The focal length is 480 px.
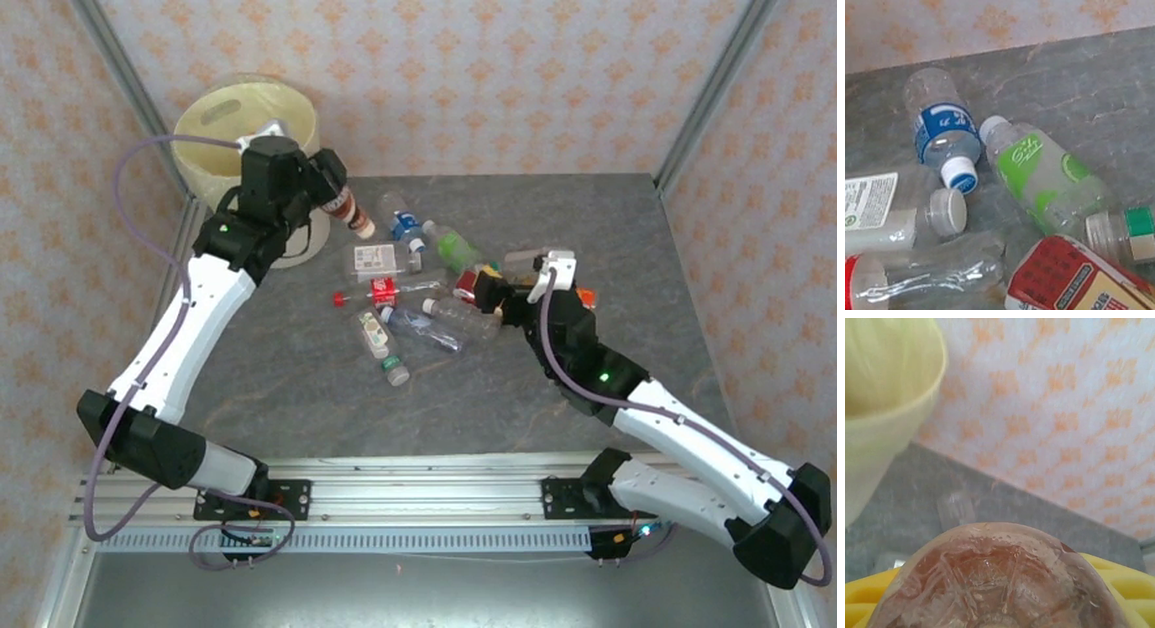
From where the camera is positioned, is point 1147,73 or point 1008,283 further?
point 1147,73

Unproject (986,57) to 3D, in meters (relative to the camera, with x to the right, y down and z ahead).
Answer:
(-0.018, -0.131, 0.640)

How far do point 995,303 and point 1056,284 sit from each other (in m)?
0.063

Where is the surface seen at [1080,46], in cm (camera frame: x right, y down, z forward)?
(10.0, -13.6, 59.3)

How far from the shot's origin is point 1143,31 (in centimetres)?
57.7

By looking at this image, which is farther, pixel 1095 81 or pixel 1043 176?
pixel 1095 81

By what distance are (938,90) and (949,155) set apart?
0.289 ft

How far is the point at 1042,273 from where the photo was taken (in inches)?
12.77

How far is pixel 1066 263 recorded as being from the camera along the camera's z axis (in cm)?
32.4

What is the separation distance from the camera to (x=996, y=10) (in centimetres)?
60.8

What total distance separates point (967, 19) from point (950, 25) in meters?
0.027

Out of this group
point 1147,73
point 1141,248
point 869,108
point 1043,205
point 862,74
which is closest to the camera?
point 1141,248

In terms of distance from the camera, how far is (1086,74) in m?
0.553

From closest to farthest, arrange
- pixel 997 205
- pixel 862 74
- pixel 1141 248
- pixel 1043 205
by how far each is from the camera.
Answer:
pixel 1141 248
pixel 1043 205
pixel 997 205
pixel 862 74

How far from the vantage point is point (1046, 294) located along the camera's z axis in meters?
0.314

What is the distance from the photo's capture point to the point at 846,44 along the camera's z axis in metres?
0.694

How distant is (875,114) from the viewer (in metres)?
0.623

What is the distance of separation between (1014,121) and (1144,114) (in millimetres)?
139

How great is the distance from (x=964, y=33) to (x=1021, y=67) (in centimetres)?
10.2

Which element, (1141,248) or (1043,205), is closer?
(1141,248)

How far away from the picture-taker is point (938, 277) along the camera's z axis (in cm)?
37.1

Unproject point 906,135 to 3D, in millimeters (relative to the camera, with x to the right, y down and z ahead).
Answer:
(-111, -24, 576)

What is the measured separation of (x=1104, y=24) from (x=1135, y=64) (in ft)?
0.283
